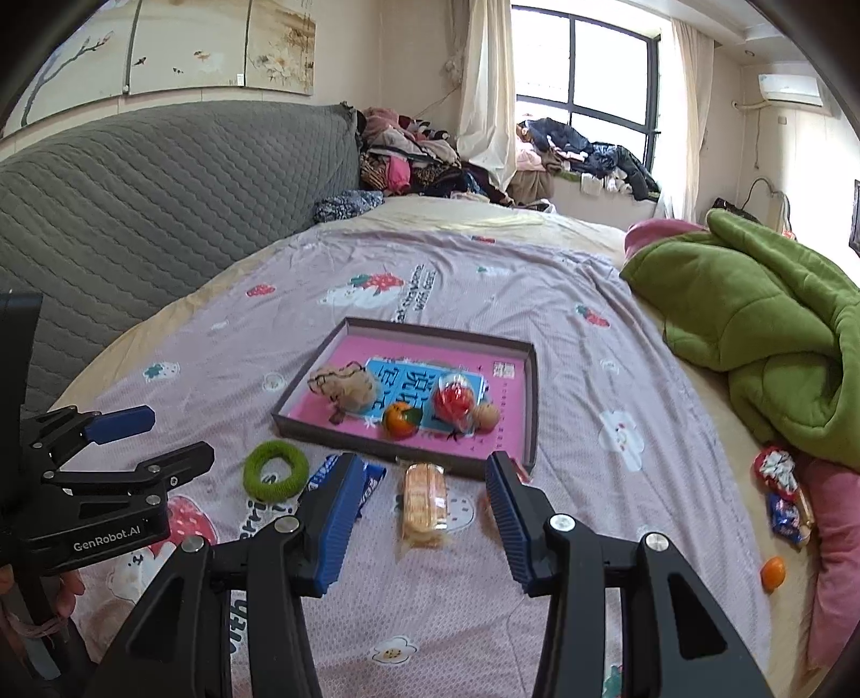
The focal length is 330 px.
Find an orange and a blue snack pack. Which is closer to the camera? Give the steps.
Orange: at (401, 420), depth ≈ 35.1 cm
Blue snack pack: at (374, 473), depth ≈ 30.9 cm
Depths: 30.9 < 35.1
Answer: blue snack pack
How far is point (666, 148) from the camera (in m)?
1.842
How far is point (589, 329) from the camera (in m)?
0.544
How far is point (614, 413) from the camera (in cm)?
39.0
